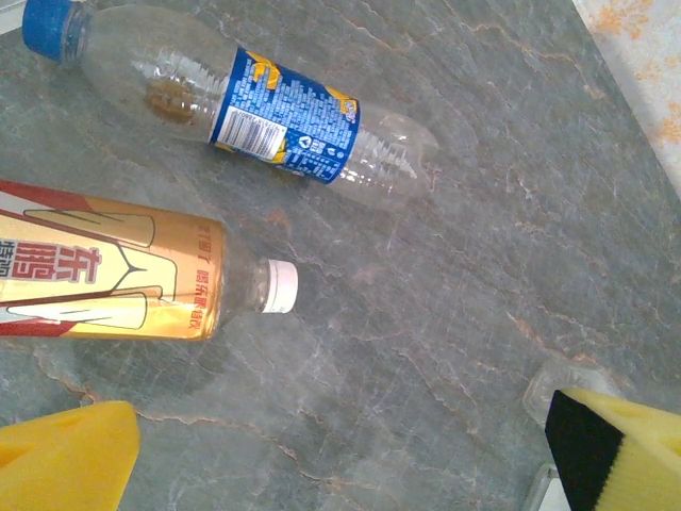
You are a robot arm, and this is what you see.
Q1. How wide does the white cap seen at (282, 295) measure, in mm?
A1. 15

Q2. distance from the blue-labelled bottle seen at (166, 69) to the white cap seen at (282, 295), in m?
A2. 0.132

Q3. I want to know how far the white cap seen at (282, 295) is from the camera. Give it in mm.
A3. 229

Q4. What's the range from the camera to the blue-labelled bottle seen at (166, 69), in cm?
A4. 21.4

